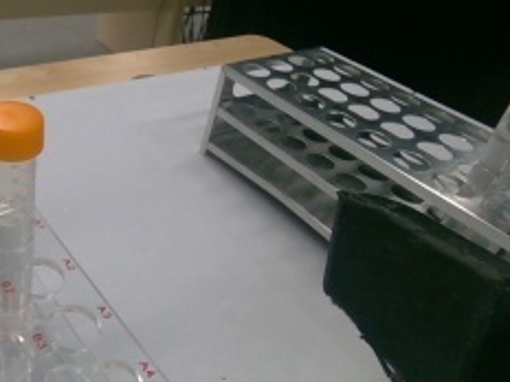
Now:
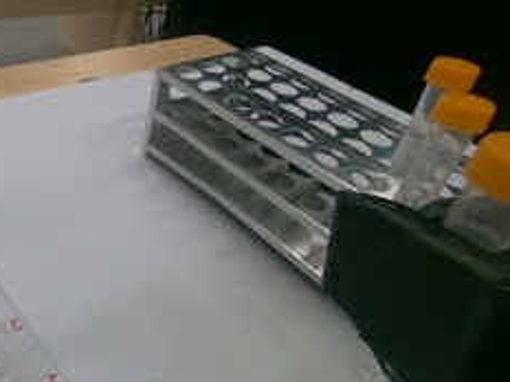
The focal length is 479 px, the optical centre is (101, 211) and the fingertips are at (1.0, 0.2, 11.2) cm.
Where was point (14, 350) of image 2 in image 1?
[103, 336]
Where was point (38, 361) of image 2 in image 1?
[128, 349]
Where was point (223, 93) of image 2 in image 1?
[291, 91]
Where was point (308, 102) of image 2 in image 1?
[381, 103]
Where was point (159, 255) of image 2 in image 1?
[222, 253]
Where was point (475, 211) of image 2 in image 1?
out of view
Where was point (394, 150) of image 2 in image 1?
[477, 155]
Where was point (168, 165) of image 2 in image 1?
[228, 163]
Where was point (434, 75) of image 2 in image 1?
out of view
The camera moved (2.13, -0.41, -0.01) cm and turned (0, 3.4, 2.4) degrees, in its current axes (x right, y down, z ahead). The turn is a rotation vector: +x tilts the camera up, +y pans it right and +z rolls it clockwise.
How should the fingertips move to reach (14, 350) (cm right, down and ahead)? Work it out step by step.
In image 1: (103, 336)
Lens distortion: small
Without the rotation = (103, 336) rotated by (0, -3.4, -2.4) degrees = (80, 337)
Parallax in x = 80 - 14 = 66 px
Pixels from centre = 80 - 101 = -21 px
Depth = (focal length * move right - pixels from centre * move ahead) / parallax = (479 * 2.13 - (-21) * (-0.01)) / 66 = (1020.27 - 0.21) / 66 = 1020.06 / 66 = 15.5 cm
Right of the camera = (x - centre x) * depth / focal length = (14 - 101) * 15.5 / 479 = -2.8 cm
Down from the camera = (y - centre y) * depth / focal length = (350 - 211) * 15.5 / 479 = 4.5 cm
Offset = (right, down, depth) - fingertips = (-2.8, 4.5, 15.5) - (1.0, 0.2, 11.2) = (-3.8, 4.3, 4.3) cm
If I closed now, would that point be between the fingertips? no
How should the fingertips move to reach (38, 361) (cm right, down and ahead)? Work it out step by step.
In image 1: (128, 349)
Lens distortion: small
Without the rotation = (128, 349) rotated by (0, -3.4, -2.4) degrees = (105, 348)
Parallax in x = 105 - 38 = 67 px
Pixels from centre = 105 - 101 = 4 px
Depth = (focal length * move right - pixels from centre * move ahead) / parallax = (479 * 2.13 - 4 * (-0.01)) / 67 = (1020.27 - (-0.04)) / 67 = 1020.31 / 67 = 15.2 cm
Right of the camera = (x - centre x) * depth / focal length = (38 - 101) * 15.2 / 479 = -2.0 cm
Down from the camera = (y - centre y) * depth / focal length = (361 - 211) * 15.2 / 479 = 4.8 cm
Offset = (right, down, depth) - fingertips = (-2.0, 4.8, 15.2) - (1.0, 0.2, 11.2) = (-3.0, 4.6, 4.0) cm
If I closed now, would that point be between the fingertips? no
